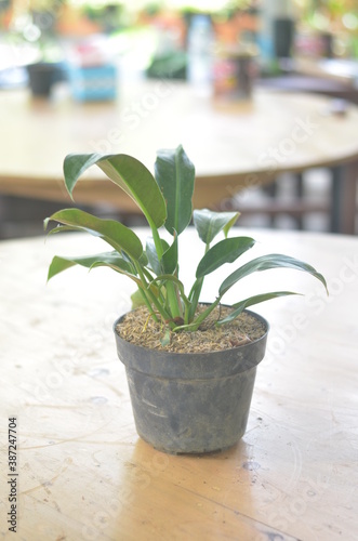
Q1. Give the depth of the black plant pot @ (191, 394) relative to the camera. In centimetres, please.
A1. 116

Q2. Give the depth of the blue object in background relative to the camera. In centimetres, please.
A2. 349

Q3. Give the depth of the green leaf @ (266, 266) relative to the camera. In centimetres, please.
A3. 115

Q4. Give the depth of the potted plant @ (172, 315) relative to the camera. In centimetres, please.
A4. 120

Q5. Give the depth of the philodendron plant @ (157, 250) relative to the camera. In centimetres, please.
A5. 117

